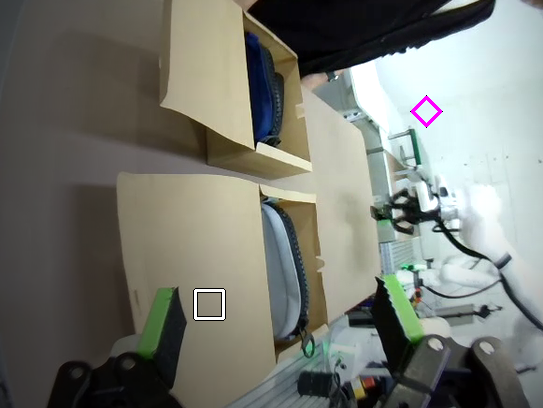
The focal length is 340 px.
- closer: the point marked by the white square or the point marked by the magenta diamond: point marked by the white square
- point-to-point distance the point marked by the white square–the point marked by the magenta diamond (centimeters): 336.3
